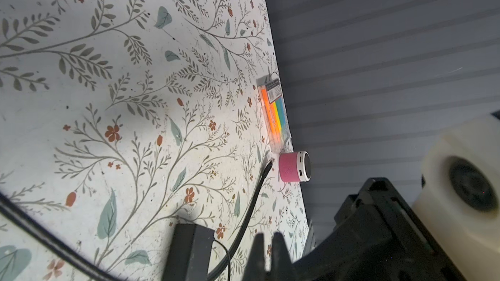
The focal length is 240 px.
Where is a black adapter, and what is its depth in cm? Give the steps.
Location: (185, 274)
Edges: (169, 252), (209, 260)
Span in the image = sqrt((209 - 169)**2 + (260 - 252)**2) = 41 px
Actual span ~ 3.9 cm
Depth = focal length * actual span / span in the image = 240 * 3.9 / 41 = 22.8 cm
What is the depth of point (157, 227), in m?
0.222
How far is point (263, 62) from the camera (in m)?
0.537
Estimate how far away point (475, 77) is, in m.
0.526
